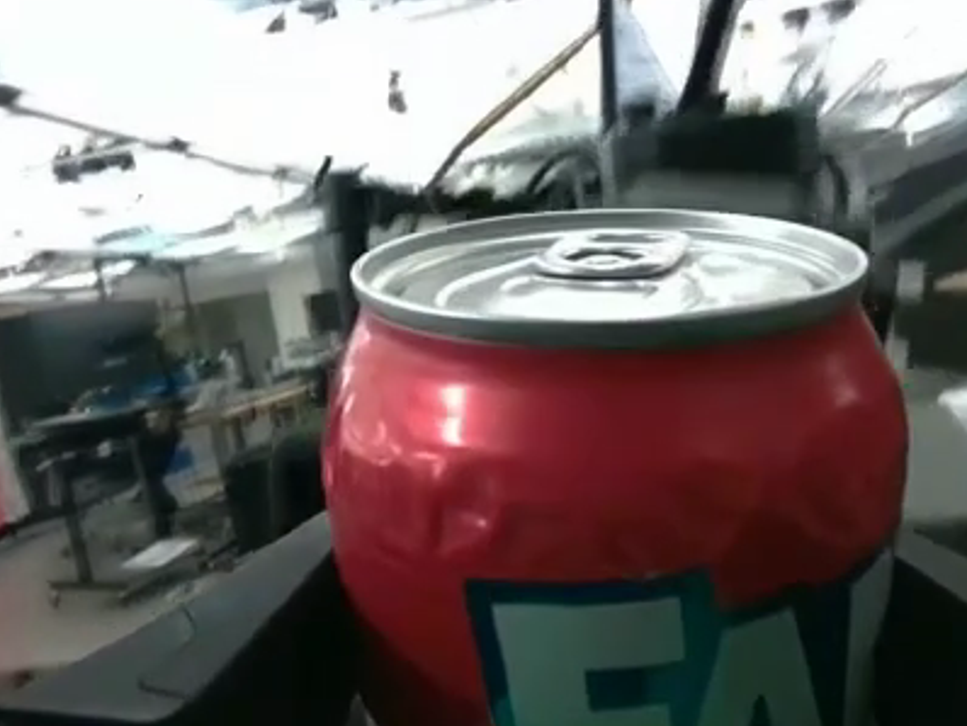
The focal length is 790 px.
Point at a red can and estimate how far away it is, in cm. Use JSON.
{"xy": [618, 430], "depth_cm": 6.7}
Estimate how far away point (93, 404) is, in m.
3.736
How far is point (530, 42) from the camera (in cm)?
386.9
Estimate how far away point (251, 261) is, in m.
4.749
